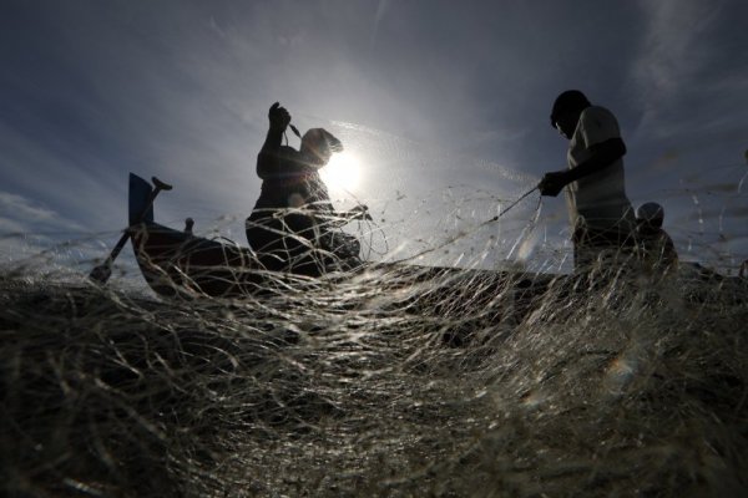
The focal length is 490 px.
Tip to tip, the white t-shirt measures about 0.76 m.
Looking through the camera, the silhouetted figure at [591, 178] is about 3.06 m away.
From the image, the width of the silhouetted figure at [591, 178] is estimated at 0.51 m.
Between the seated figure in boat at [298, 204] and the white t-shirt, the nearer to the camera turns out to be the white t-shirt.
